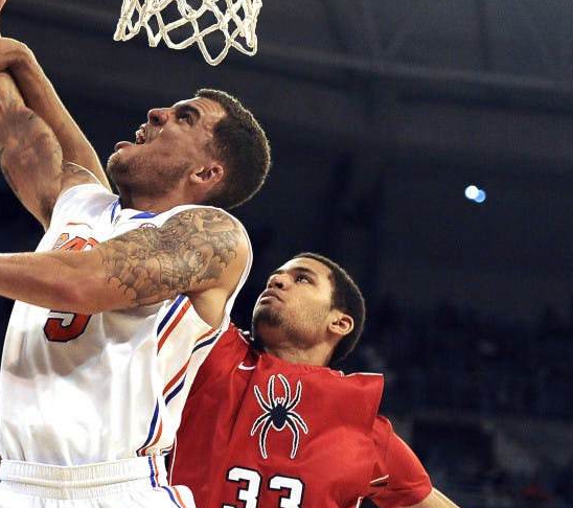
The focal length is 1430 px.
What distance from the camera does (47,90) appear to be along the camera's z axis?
365 cm

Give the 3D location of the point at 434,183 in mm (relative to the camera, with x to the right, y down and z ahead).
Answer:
(1928, -919, 18860)

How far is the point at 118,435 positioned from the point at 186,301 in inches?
14.2

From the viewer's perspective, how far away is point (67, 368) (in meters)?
3.02

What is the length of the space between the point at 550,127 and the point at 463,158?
110 centimetres

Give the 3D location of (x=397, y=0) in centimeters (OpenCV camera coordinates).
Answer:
(124, -284, 1625)

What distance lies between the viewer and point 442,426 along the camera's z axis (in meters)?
17.6

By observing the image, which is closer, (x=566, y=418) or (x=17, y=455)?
(x=17, y=455)

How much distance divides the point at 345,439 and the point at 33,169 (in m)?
1.05

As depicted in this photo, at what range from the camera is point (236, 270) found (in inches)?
126

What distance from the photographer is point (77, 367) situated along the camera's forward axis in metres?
3.03

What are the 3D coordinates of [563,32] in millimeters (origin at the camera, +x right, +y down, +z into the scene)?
(3093, -2475, 16345)

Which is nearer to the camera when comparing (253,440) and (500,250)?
(253,440)

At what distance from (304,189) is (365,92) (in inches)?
81.3

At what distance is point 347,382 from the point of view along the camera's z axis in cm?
374

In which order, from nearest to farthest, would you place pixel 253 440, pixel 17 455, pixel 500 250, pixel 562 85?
1. pixel 17 455
2. pixel 253 440
3. pixel 562 85
4. pixel 500 250

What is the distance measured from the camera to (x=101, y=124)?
17675 mm

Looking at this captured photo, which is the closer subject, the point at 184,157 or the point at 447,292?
the point at 184,157

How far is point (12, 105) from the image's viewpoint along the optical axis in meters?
3.61

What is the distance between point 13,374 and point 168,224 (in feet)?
1.55

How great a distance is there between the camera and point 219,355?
3.73 metres

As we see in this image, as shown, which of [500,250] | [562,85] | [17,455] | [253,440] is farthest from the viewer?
[500,250]

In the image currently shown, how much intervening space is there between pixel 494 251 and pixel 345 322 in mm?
15757
